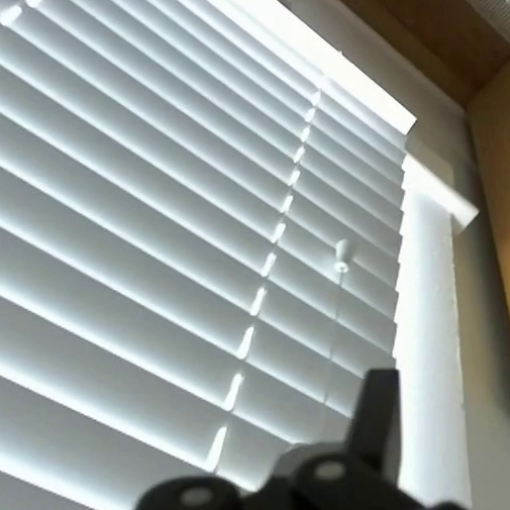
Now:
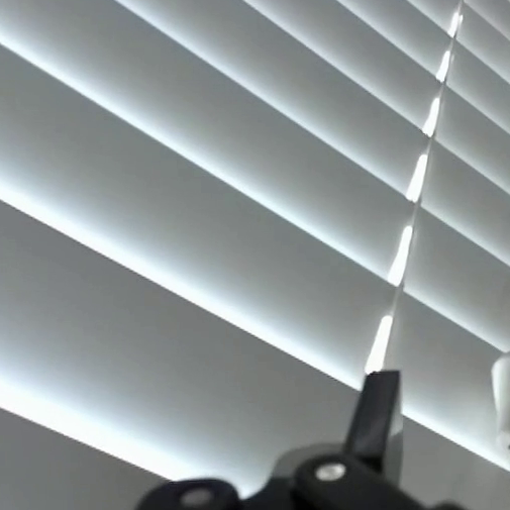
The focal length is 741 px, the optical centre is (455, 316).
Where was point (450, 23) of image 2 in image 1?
[273, 233]
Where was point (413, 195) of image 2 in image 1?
[242, 355]
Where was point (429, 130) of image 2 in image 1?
[255, 311]
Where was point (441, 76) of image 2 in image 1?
[265, 272]
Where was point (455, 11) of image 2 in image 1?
[278, 223]
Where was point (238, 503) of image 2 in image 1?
on the gripper
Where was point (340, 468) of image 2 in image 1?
on the gripper
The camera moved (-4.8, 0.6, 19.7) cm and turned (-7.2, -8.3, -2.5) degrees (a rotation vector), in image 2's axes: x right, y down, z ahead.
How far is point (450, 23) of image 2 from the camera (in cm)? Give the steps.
In image 1: (273, 233)
Lens distortion: small
Without the rotation = (273, 233) rotated by (7.2, 8.3, 2.5) degrees = (387, 134)
Parallax in y = 134 - 23 = 111 px
Pixels from centre = 134 - 316 = -182 px
Depth = (focal length * move down - pixels from centre * move ahead) / parallax = (741 * 0.6 - (-182) * 19.7) / 111 = (444.6 - (-3585.4)) / 111 = 4030 / 111 = 36.3 cm
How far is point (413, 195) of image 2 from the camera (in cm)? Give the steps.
In image 1: (242, 355)
Lens distortion: small
Without the rotation = (242, 355) rotated by (7.2, 8.3, 2.5) degrees = (355, 255)
Parallax in y = 255 - 195 = 60 px
Pixels from centre = 255 - 316 = -61 px
Depth = (focal length * move down - pixels from centre * move ahead) / parallax = (741 * 0.6 - (-61) * 19.7) / 60 = (444.6 - (-1201.7)) / 60 = 1646.3 / 60 = 27.4 cm
